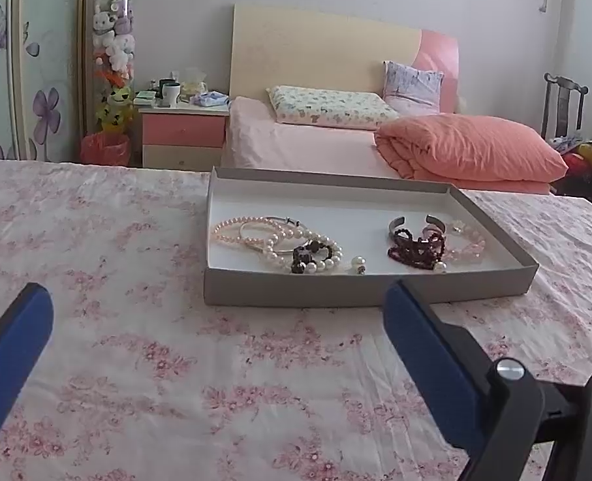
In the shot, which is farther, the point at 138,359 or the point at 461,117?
the point at 461,117

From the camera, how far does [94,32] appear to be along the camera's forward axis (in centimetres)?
169.7

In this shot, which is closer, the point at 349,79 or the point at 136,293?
the point at 136,293

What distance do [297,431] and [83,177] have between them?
0.408 metres

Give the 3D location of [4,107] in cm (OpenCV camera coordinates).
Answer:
(-108.6, -47.4, 115.1)

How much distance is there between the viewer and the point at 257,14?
197.3cm

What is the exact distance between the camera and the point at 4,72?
3.615 ft

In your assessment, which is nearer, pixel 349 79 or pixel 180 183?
pixel 180 183

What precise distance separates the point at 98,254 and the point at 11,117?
1.364 m

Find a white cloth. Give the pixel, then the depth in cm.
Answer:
(104, 272), 31.1 cm

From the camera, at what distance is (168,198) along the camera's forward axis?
44.7 cm

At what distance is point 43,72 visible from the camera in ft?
4.638

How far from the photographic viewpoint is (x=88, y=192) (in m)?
0.425

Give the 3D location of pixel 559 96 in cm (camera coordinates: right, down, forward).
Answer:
(189.6, -87.3, 222.4)

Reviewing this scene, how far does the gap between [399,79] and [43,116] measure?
1.950 m

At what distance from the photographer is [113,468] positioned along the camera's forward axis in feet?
0.568

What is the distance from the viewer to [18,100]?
122.4cm

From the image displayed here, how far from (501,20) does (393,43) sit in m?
1.001
